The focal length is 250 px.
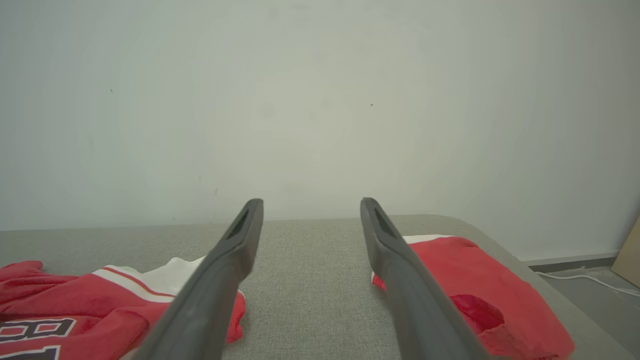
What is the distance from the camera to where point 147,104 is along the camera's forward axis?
1.671 ft

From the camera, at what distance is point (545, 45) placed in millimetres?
525

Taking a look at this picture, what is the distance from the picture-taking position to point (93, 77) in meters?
0.48

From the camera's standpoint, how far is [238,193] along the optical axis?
1.926ft

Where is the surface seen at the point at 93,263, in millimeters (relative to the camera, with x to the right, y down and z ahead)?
(-301, 114, 316)

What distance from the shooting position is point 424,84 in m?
0.54

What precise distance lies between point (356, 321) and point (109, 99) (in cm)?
62.6

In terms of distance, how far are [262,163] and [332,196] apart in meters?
0.19

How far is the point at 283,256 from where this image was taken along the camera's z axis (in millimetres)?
335

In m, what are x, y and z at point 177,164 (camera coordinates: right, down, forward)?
(-0.321, -0.033, 0.554)

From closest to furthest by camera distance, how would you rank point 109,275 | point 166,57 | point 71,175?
point 109,275
point 166,57
point 71,175

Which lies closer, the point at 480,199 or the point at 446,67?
the point at 446,67

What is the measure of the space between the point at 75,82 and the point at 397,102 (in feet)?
2.24

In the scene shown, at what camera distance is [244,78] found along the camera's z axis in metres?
0.51

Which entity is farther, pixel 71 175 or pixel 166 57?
pixel 71 175

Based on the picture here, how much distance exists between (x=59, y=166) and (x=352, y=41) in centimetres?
71.0

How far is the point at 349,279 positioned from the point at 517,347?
162mm

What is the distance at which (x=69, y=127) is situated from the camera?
0.51 m

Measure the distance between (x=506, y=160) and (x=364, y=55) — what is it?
44.7 centimetres

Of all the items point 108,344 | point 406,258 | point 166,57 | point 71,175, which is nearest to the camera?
point 406,258

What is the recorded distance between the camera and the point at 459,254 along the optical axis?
279 millimetres

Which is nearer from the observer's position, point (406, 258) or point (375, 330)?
point (406, 258)

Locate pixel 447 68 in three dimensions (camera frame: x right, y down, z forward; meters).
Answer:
(0.283, -0.240, 0.528)
